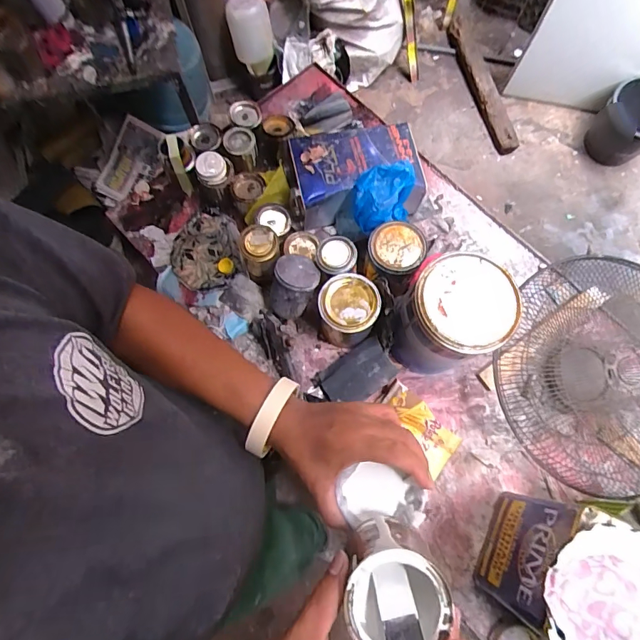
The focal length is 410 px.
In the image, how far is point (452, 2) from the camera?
6.341ft

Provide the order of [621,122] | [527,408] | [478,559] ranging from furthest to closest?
1. [621,122]
2. [527,408]
3. [478,559]

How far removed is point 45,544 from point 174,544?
10.6 cm

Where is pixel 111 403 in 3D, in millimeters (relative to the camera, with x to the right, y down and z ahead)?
(-156, 63, 306)

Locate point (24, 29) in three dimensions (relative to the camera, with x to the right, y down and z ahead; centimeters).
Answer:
(-66.0, -64.9, 91.5)

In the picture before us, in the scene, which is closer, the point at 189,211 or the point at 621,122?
the point at 189,211

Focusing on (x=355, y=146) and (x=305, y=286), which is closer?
(x=305, y=286)

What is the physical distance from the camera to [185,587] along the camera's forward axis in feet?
1.090

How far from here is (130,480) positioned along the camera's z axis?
0.314 m

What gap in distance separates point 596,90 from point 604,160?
30.4 cm

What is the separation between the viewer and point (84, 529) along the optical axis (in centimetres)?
27.5

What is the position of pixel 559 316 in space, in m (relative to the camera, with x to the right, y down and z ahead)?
(0.489, -0.008, 0.835)

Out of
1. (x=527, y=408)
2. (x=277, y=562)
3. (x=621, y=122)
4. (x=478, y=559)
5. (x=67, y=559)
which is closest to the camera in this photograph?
(x=67, y=559)

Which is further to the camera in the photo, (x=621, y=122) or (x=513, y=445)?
(x=621, y=122)

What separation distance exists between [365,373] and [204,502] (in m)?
0.418

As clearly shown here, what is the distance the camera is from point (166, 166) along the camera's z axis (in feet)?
2.775

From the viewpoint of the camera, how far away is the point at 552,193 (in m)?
1.763

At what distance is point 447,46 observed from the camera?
191.7 centimetres

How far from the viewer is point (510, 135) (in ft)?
5.884

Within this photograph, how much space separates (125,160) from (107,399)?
1322 mm

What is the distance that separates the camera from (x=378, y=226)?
30.02 inches

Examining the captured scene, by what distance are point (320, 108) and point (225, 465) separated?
793mm

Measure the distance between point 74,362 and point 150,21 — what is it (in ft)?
3.371
